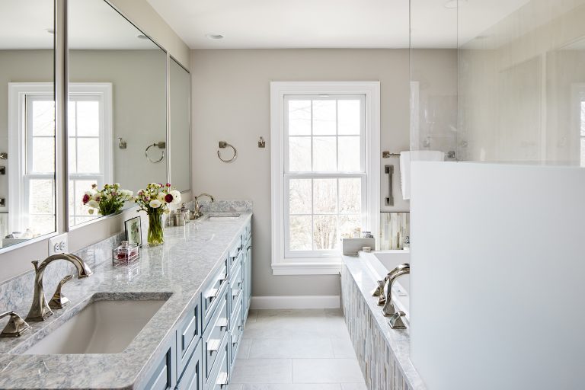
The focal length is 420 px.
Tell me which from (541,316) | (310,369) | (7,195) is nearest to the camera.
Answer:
(541,316)

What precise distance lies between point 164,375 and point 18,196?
0.81m

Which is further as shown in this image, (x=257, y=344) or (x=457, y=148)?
(x=257, y=344)

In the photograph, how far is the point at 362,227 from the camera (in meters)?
4.00

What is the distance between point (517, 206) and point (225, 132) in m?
3.41

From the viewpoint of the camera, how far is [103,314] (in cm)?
155

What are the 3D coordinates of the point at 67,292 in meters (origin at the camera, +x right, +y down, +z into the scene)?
(-0.85, 0.37, 1.58)

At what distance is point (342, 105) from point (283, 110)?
0.56 metres

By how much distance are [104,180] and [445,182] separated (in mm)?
1711

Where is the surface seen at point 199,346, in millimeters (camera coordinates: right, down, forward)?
(-372, 608, 1683)

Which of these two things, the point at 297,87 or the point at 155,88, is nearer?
the point at 155,88

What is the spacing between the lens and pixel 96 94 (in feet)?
6.72

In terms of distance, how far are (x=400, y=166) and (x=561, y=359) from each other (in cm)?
337

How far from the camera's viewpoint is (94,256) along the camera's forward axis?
203cm

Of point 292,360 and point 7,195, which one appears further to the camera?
point 292,360

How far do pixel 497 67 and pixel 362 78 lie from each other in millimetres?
3137

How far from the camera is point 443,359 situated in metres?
1.15

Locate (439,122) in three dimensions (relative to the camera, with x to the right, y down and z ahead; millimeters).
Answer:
(430, -213, 1227)

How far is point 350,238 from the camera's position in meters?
3.84

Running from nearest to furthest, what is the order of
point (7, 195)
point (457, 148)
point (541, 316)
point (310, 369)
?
point (541, 316), point (457, 148), point (7, 195), point (310, 369)

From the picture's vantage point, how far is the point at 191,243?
251 cm

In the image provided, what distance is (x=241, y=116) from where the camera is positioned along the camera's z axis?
3.96 meters

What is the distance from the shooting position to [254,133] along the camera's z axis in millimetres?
3971
